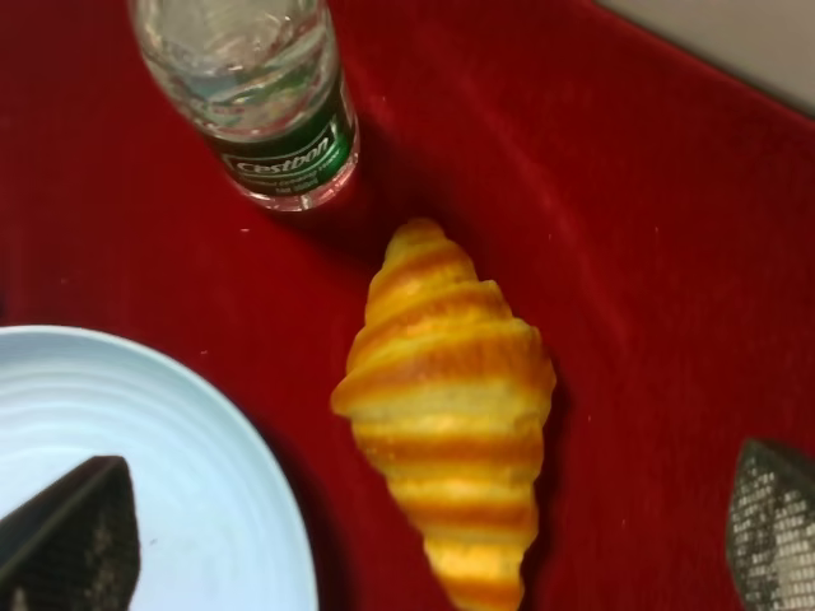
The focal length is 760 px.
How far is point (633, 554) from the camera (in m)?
0.305
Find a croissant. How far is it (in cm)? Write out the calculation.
Position in the image: (447, 420)
Endpoints: (377, 469), (550, 362)
Apparent span = √((550 − 377)² + (469 − 362)²) = 203 px
Physical span ≈ 7.8 cm
Depth = focal length × physical span / apparent span = 760 × 7.8 / 203 = 29.2 cm
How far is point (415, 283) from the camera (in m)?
0.293
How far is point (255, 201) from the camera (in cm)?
32.5
